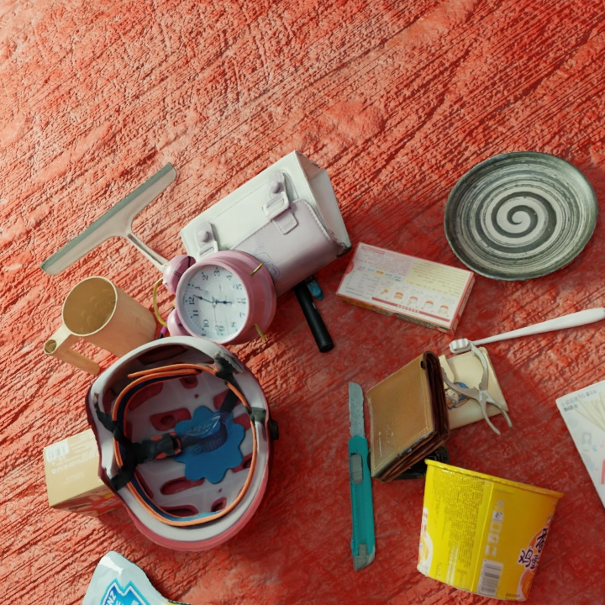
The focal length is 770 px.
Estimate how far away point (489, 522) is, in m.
0.709
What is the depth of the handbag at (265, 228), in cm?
98.2
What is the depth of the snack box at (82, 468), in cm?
95.8
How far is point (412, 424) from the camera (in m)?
0.805
